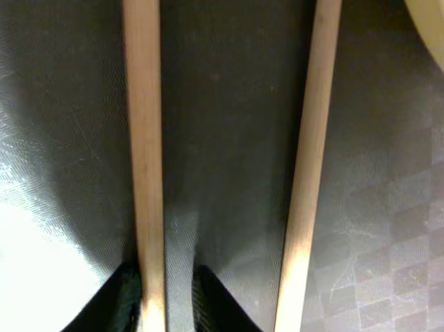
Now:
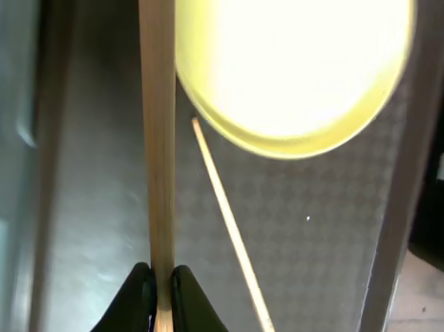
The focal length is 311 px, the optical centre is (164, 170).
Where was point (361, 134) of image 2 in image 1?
out of view
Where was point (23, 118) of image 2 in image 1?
out of view
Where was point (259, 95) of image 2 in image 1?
out of view
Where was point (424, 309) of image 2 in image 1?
out of view
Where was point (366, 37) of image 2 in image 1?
out of view
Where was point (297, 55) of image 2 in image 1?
out of view
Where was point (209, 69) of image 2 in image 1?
out of view
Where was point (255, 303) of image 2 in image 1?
out of view
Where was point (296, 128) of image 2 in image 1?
out of view
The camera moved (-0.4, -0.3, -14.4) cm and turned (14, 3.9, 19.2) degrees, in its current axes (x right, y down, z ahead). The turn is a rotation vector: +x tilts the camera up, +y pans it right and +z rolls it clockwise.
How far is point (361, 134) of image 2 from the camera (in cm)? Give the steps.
Same point in image 1: out of view, so can't triangulate
Depth ~ 25.6 cm
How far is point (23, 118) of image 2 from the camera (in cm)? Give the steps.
Same point in image 1: out of view, so can't triangulate
Depth ~ 18.8 cm
